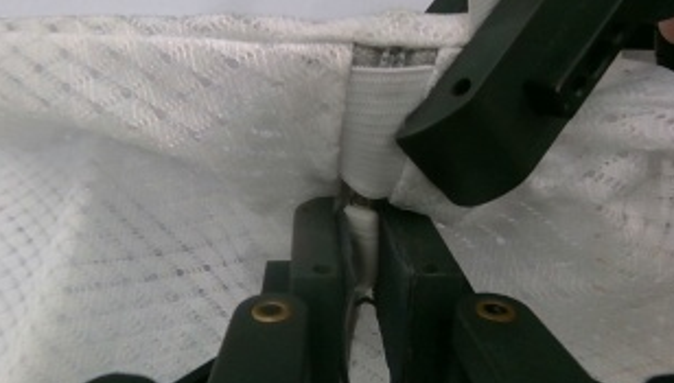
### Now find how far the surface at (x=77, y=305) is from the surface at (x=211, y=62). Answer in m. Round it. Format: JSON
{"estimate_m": 0.07}

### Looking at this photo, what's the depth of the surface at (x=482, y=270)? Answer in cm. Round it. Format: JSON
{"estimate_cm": 11}

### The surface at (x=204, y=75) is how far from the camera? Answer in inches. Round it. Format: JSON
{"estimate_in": 4}

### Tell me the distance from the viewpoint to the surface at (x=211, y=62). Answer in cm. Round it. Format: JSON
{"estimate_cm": 9}

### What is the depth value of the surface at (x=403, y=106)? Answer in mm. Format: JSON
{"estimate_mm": 87}

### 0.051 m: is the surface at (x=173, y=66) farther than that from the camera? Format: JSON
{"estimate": true}

